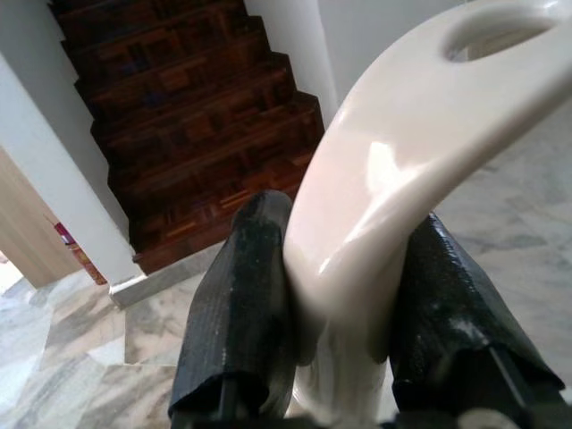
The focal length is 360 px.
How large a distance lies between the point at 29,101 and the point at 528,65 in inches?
46.12

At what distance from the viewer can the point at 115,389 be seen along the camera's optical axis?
1036mm

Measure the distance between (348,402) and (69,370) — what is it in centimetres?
137.2

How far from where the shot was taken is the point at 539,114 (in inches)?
2.82

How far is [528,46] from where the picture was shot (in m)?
0.075

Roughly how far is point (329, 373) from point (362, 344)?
1.1cm

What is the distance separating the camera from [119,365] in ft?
3.632

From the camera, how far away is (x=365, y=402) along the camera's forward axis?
80 millimetres

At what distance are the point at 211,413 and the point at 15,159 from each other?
47.53 inches

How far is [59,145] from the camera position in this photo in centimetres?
102.1

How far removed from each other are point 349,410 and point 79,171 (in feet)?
3.903

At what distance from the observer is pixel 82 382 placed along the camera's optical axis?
3.594 ft

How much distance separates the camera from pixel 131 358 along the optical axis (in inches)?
43.80

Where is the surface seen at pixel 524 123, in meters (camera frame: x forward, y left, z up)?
(0.072, -0.047, 0.017)

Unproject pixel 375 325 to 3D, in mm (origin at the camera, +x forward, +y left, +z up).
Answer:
(63, -15, -20)

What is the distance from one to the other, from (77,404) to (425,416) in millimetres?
1255

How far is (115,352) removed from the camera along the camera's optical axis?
3.787ft

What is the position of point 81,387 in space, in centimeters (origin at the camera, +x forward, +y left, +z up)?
(108.0, 61.8, -53.4)
